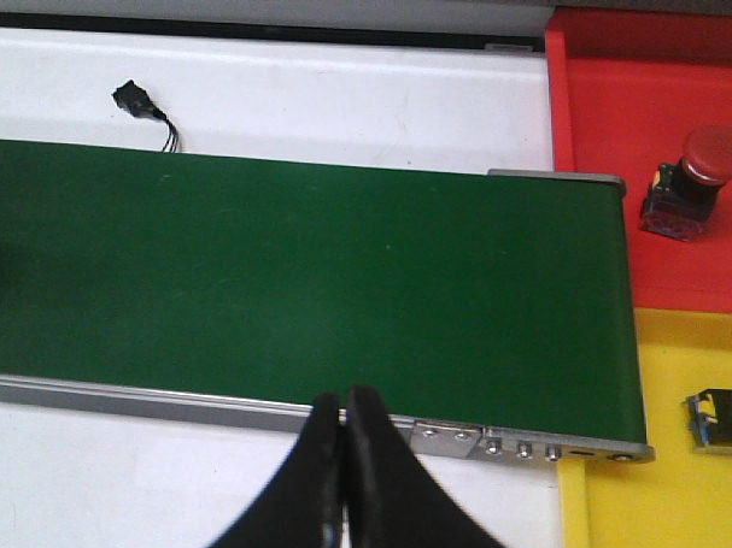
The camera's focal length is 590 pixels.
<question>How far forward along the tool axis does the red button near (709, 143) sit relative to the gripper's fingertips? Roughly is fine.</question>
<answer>25 cm</answer>
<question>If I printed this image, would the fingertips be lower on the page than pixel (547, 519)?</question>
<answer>no</answer>
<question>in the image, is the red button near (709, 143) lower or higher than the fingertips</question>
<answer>higher</answer>
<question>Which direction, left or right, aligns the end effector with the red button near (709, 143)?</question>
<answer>right</answer>
